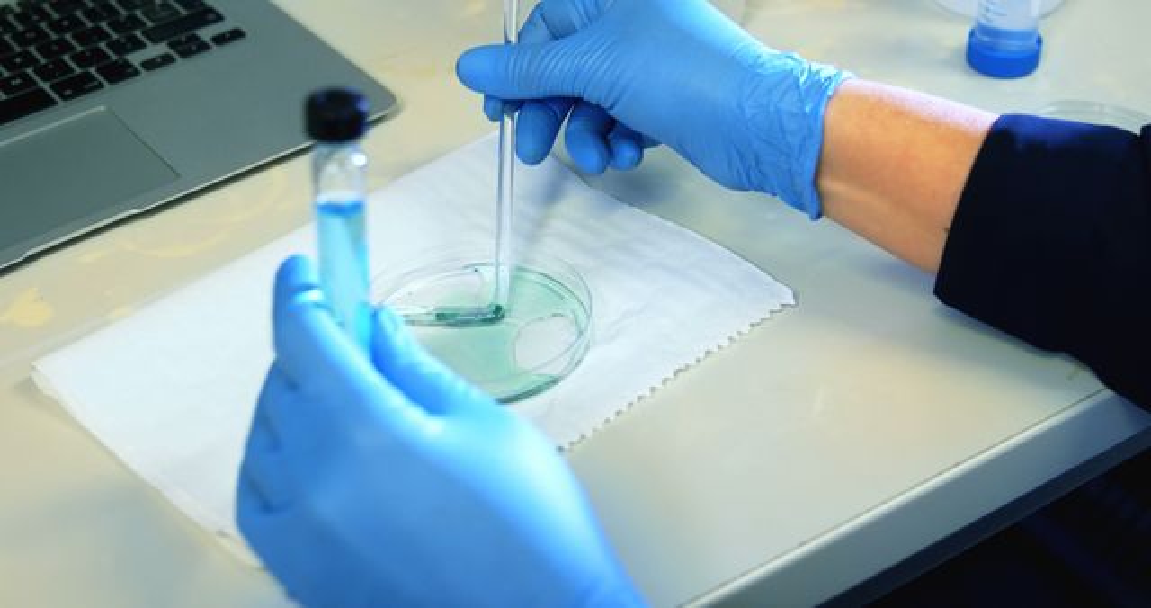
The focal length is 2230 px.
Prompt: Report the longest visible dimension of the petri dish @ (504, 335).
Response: 0.090 meters

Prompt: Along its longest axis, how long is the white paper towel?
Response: 0.287 meters

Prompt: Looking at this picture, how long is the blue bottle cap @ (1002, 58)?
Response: 0.032 meters

